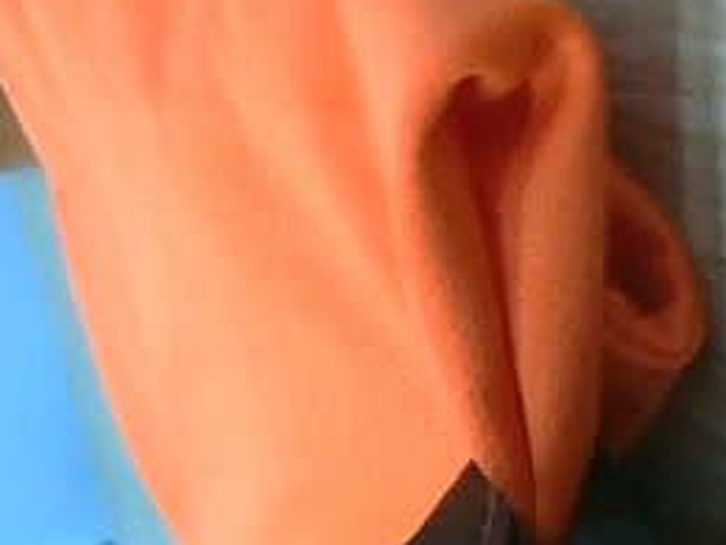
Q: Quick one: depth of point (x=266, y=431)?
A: Along the camera's viewing axis, point (x=266, y=431) is 0.207 metres out.
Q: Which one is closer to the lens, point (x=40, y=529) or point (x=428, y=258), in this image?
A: Comparing how far point (x=40, y=529) and point (x=428, y=258) are from the camera, the nearer is point (x=428, y=258).
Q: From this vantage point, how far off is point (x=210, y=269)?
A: The z-distance from the camera to point (x=210, y=269) is 0.210 metres.
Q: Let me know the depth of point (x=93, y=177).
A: From the lens, point (x=93, y=177) is about 0.249 metres away.
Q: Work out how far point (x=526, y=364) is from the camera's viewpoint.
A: Point (x=526, y=364) is at a depth of 0.115 metres.
